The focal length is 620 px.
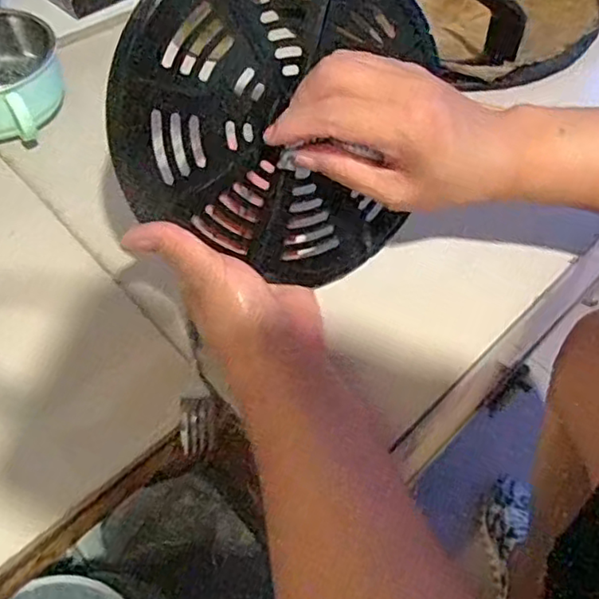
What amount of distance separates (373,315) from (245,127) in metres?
0.147

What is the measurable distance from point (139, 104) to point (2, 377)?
0.181m

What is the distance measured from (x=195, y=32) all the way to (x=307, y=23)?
0.062m

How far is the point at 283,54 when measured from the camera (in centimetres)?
32.8

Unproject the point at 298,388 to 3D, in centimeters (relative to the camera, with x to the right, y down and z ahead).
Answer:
(0.0, 4.5, 32.4)

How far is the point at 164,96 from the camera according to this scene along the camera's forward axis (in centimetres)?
31.3

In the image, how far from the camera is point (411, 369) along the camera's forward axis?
1.278 feet

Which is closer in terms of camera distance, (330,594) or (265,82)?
(330,594)

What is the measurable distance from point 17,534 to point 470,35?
60.9 cm

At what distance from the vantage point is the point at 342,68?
0.301 meters

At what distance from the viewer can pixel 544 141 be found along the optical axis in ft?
1.071

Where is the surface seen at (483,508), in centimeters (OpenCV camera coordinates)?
(27.9, 31.2, 96.0)

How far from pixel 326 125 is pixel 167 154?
8.8 cm

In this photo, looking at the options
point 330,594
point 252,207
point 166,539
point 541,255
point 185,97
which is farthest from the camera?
point 166,539

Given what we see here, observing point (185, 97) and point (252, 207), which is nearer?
point (185, 97)

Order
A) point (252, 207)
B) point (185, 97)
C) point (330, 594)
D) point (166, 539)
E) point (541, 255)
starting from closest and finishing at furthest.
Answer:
point (330, 594) → point (185, 97) → point (252, 207) → point (541, 255) → point (166, 539)

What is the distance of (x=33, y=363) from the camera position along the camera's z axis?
376 mm

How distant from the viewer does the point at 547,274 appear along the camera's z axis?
424mm

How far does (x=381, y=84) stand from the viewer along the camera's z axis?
0.298 meters

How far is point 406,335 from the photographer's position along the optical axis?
1.319 feet

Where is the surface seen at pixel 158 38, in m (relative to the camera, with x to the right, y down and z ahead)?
(-0.071, -0.132, 0.304)

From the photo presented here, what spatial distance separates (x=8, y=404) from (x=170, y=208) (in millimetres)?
145

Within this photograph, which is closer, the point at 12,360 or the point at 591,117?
the point at 591,117
